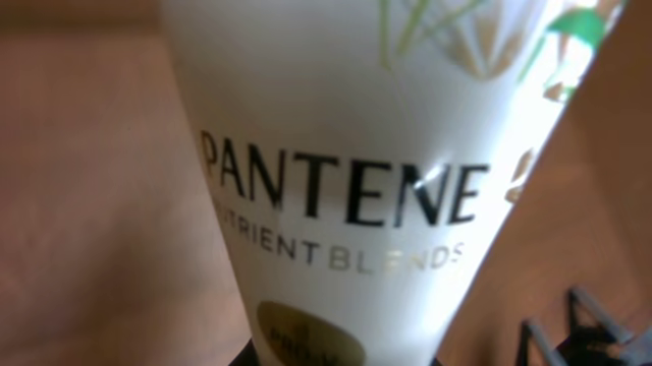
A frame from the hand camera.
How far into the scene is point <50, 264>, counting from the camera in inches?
14.8in
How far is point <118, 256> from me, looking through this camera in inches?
15.9in
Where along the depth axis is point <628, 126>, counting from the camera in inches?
29.7in
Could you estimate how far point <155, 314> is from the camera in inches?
16.0in
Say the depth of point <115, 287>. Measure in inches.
15.6in
